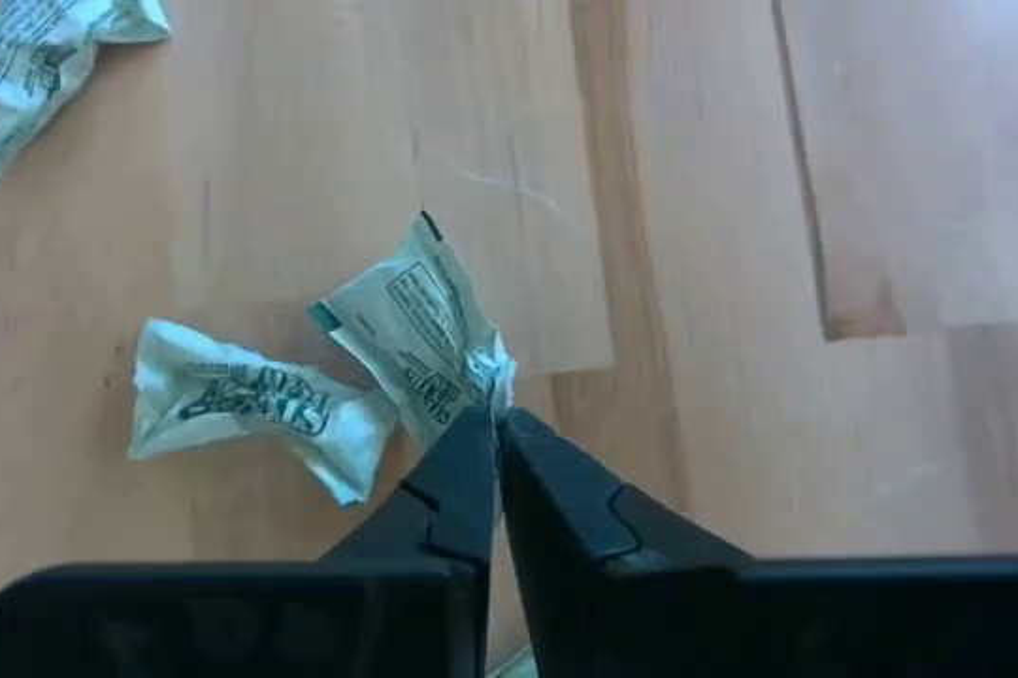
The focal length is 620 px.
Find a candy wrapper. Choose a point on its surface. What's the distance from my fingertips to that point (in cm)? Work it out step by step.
Where the fingertips would meet: at (509, 439), depth: about 10.9 cm
Candy wrapper: at (217, 394), depth: about 11.6 cm
Ahead = object depth - fingertip depth = 11.6 - 10.9 = 0.7 cm
Right of the fingertips: about -5.5 cm
Down from the fingertips: about -0.7 cm
Distance = sqrt(ahead^2 + right^2 + down^2) = sqrt(0.7^2 + (-5.5)^2 + (-0.7)^2) = 5.6 cm
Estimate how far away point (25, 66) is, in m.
0.116
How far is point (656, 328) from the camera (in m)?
0.123
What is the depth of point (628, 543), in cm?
6.2
